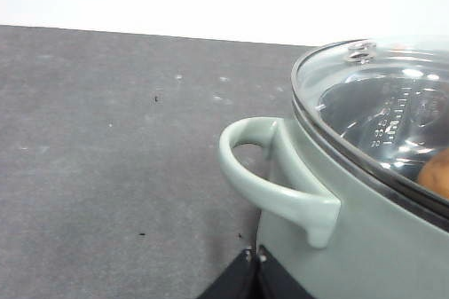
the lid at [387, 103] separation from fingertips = 194 mm.
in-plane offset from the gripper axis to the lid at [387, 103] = Right by 93 mm; up by 21 mm.
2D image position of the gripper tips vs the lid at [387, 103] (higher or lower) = Lower.
